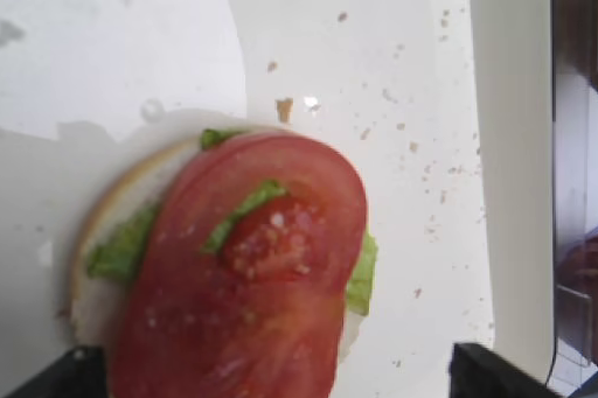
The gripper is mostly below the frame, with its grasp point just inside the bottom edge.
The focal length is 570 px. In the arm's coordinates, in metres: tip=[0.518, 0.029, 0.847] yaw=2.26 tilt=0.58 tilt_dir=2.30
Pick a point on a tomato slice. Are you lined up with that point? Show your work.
Tomato slice: pixel (245, 298)
Spot straight below the gripper: (220, 335)
Error right in the picture ≈ 0.007 m
Error up in the picture ≈ 0.008 m
Picture right, in the arm's axes = (cos(yaw), sin(yaw)) = (cos(2.26), sin(2.26)) = (-0.636, 0.772)
Picture up, in the arm's axes = (-sin(yaw), cos(yaw)) = (-0.772, -0.636)
Move = error right * picture right + error up * picture up = 0.007 * (-0.636, 0.772) + 0.008 * (-0.772, -0.636) = (-0.011, 0.000) m
New position = tip + move = (0.518, 0.029) + (-0.011, 0.000) = (0.507, 0.029) m
Distance to move = sqrt((-0.011)^2 + 0.000^2) = 0.011 m
Lined up (within 0.02 m)? 0.011 < 0.02, so yes
